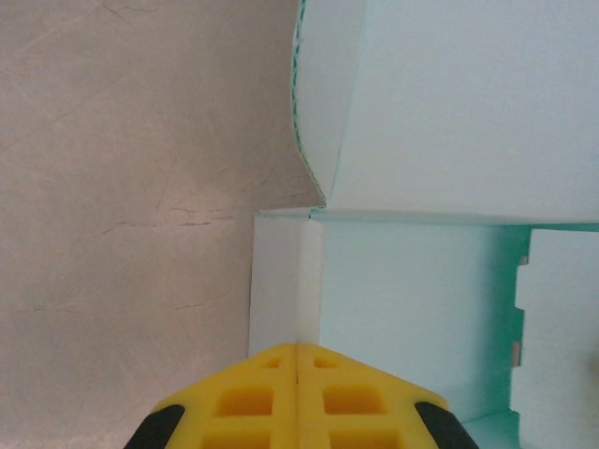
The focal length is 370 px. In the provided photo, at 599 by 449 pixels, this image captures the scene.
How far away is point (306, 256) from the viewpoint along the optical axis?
88 mm

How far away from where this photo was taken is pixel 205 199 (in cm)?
12.1

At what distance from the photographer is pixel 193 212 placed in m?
0.119

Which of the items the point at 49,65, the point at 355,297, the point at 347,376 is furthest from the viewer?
the point at 355,297

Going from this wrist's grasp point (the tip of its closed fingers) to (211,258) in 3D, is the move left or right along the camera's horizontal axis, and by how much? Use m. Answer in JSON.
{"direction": "left", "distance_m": 0.029}

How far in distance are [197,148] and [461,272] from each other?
0.393 feet

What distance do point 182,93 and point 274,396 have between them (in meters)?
0.093

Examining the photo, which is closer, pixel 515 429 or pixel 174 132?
pixel 174 132

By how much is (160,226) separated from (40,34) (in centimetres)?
6.1

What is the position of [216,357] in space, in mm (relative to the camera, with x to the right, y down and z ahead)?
(-27, 45, 126)

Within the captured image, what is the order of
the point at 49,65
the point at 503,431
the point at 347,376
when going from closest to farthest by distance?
the point at 347,376 < the point at 49,65 < the point at 503,431

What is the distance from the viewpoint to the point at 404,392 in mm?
66

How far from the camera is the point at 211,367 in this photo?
12.5cm

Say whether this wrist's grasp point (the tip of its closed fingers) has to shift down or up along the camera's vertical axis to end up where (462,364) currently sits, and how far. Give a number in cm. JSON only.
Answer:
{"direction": "down", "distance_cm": 2.7}

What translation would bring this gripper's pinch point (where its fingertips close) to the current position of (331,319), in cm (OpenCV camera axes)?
(1.3, -0.1, 4.3)

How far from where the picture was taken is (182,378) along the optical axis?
4.78 inches

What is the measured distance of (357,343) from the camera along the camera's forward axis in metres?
0.141

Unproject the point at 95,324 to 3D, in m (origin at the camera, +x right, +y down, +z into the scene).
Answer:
(-0.060, 0.030, 0.109)

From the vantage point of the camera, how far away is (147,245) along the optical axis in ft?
0.375

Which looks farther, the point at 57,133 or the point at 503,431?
the point at 503,431

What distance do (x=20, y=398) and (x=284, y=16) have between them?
145mm

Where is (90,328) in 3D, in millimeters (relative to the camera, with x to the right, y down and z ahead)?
(-61, 31, 109)

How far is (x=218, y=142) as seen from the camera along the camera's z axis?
0.399ft

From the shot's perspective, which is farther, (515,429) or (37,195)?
(515,429)

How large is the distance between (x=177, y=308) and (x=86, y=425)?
43mm

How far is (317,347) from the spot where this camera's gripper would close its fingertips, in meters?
0.010

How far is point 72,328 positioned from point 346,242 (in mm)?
92
